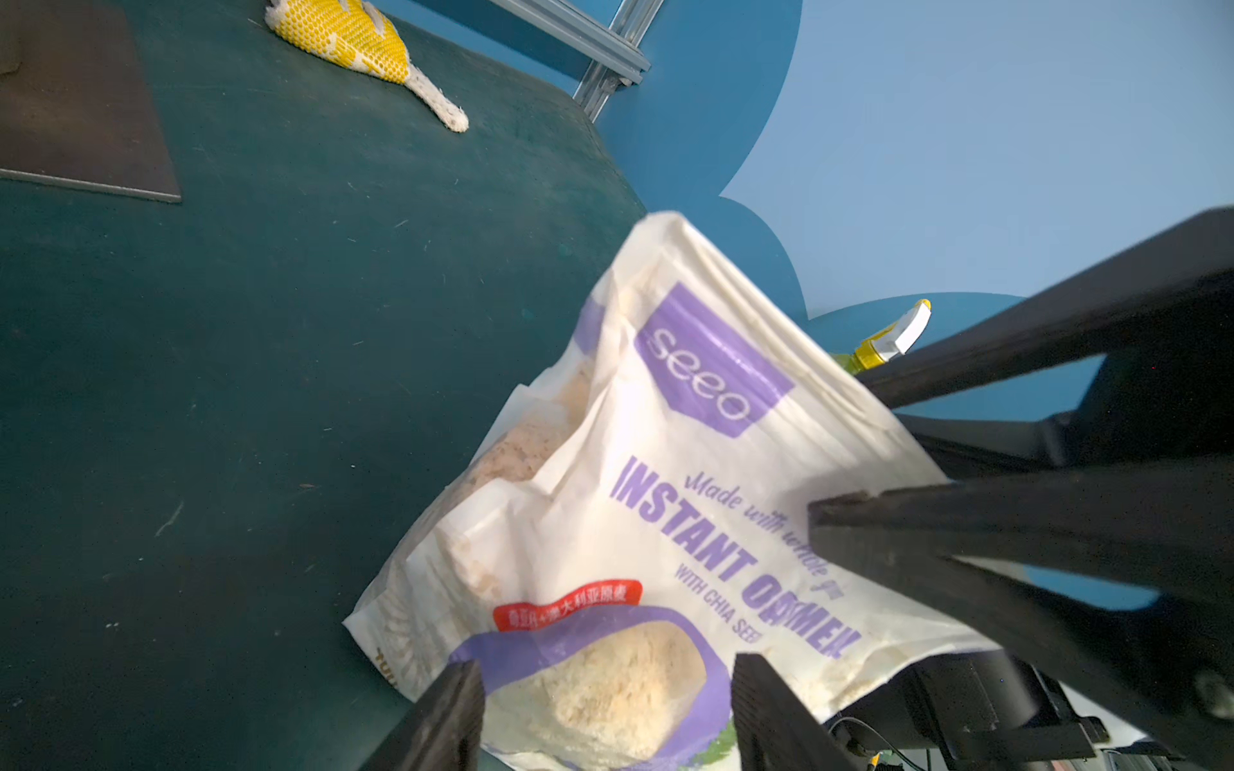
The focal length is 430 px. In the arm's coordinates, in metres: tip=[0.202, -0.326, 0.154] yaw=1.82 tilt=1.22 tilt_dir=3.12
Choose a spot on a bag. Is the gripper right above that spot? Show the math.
Bag: pixel (668, 502)
Spot straight below the gripper: (559, 674)
Offset right in the picture ≈ 0.007 m
Offset up in the picture ≈ 0.032 m
Picture right, in the arm's axes = (cos(yaw), sin(yaw)) = (cos(1.82), sin(1.82)) = (-0.247, 0.969)
Picture up, in the arm's axes = (-sin(yaw), cos(yaw)) = (-0.969, -0.247)
Move = offset right × picture right + offset up × picture up = 0.007 × (-0.247, 0.969) + 0.032 × (-0.969, -0.247) = (-0.033, -0.001) m
Goal = tip + move = (0.202, -0.326) + (-0.033, -0.001) = (0.169, -0.327) m
Distance to move = √((-0.033)² + (-0.001)²) = 0.033 m
Lined up (within 0.02 m)? 0.033 ≥ 0.02, so no
